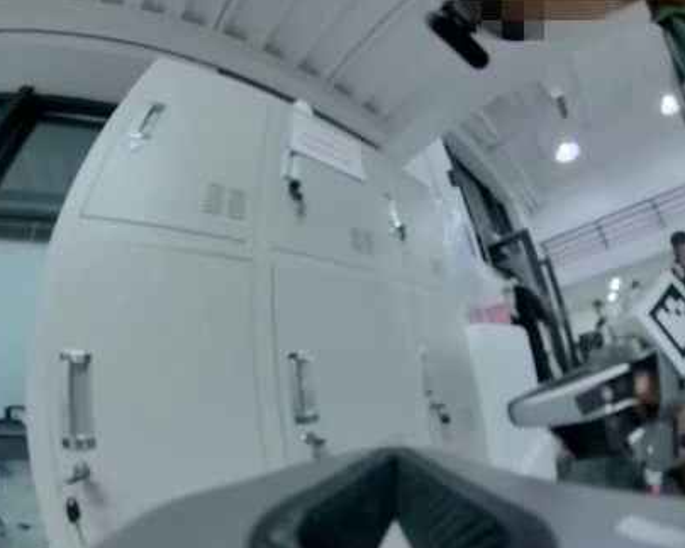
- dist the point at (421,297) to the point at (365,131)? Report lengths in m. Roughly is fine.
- around 1.4 m
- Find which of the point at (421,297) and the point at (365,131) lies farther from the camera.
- the point at (365,131)
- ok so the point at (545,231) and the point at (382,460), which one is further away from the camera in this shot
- the point at (545,231)
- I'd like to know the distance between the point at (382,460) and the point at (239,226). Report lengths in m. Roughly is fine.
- around 0.4 m
